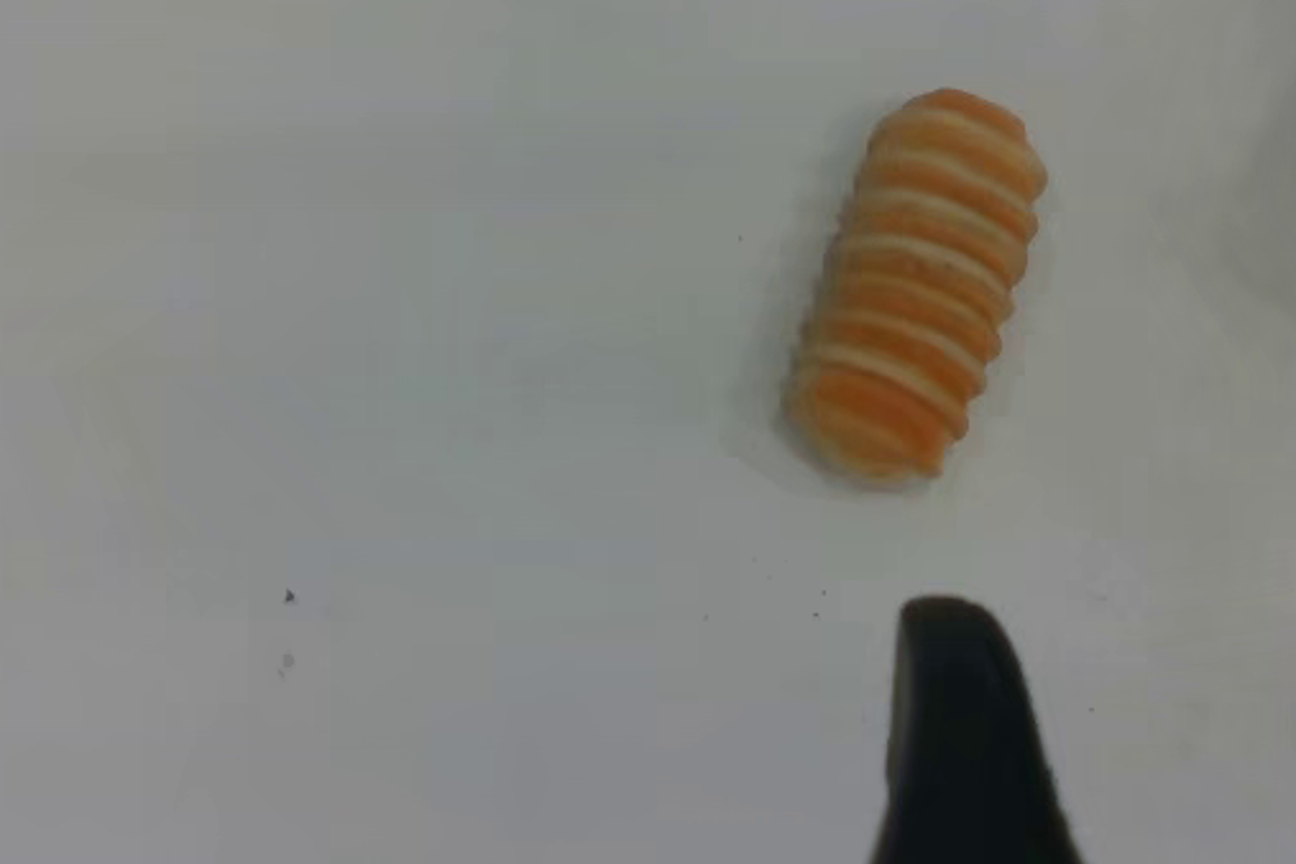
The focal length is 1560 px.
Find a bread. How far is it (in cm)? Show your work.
Position in the image: (916, 287)
Endpoints: (823, 257), (1007, 318)
Apparent span = √((1007 − 823)² + (318 − 257)²) = 194 px
Actual span ≈ 6.4 cm
Distance = focal length × actual span ÷ apparent span = 1560 × 6.4 ÷ 194 = 51.5 cm
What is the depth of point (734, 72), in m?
0.582
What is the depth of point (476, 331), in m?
0.530
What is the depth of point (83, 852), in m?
0.452
